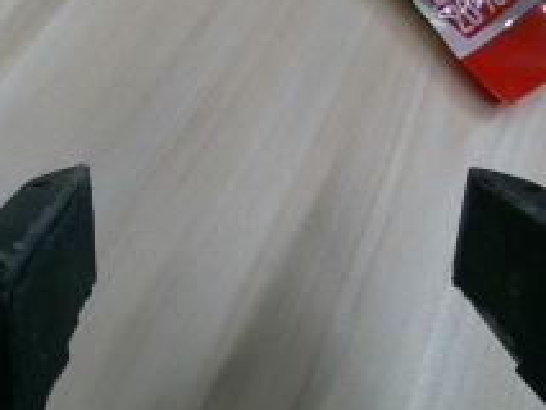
- Could you figure out which of the spot at pixel (34, 249) and the spot at pixel (134, 265) is farther away? Tell me briefly.
- The spot at pixel (134, 265), I'd say.
- What depth does the camera see the spot at pixel (126, 247) at in cm? No need to be exact. Tell me briefly.
- The spot at pixel (126, 247) sits about 13 centimetres away.
- How far apart are the spot at pixel (119, 201) and the spot at pixel (429, 244) in real space, point to point in cm? No need to be exact. Tell me briefly.
- ~8 centimetres
- Let me know the depth of the spot at pixel (119, 201). In cm, please. No need to be exact. Tell me briefly.
- The camera is 14 centimetres from the spot at pixel (119, 201).
